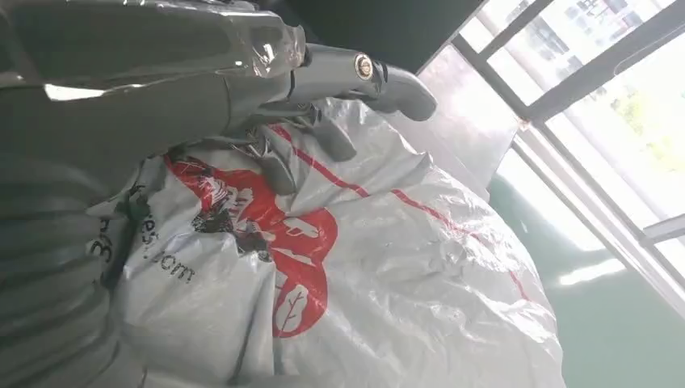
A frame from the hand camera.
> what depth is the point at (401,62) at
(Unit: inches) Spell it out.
twelve inches
